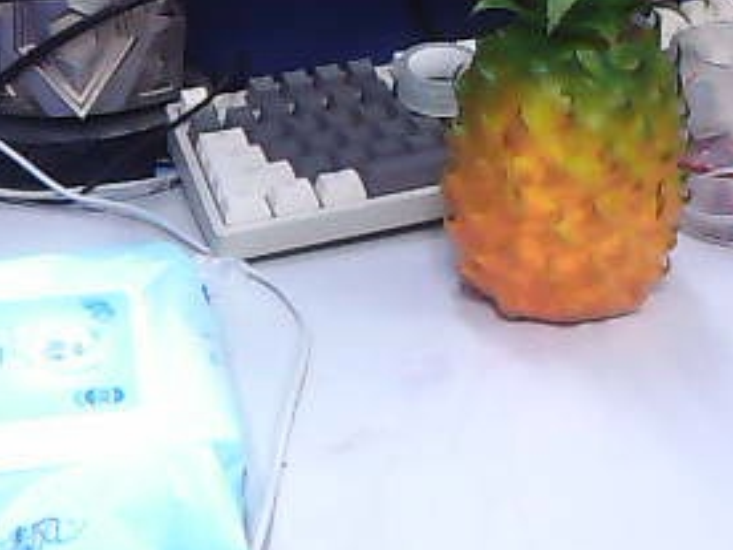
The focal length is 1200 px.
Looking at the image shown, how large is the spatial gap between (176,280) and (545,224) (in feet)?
0.48

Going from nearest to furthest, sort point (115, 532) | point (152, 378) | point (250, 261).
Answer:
point (115, 532)
point (152, 378)
point (250, 261)

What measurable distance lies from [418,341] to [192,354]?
0.384ft

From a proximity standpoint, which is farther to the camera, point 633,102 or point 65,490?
point 633,102

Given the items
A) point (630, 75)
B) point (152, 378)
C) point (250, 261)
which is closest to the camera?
point (152, 378)

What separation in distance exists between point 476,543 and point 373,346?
0.412 feet

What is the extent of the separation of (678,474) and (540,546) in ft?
0.20

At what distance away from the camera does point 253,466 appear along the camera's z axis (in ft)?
1.43

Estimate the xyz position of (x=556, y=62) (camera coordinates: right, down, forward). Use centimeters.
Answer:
(7.3, -8.2, 46.0)

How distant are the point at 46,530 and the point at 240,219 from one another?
24.2 centimetres

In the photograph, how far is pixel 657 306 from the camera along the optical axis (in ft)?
1.71

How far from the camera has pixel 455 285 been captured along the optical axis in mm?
546

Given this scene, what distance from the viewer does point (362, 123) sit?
0.62 metres

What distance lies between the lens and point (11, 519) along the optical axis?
1.132 feet

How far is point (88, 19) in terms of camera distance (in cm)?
64.7

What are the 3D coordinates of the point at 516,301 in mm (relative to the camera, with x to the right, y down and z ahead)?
(62, 11, 503)

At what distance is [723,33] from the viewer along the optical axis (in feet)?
1.95

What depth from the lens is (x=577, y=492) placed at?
16.29 inches

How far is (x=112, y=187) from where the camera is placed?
657mm

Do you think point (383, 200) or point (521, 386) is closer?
point (521, 386)

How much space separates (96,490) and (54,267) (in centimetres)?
14.6

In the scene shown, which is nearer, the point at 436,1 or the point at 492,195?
the point at 492,195

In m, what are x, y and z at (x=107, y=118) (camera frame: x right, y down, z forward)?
(-0.144, -0.087, 0.663)
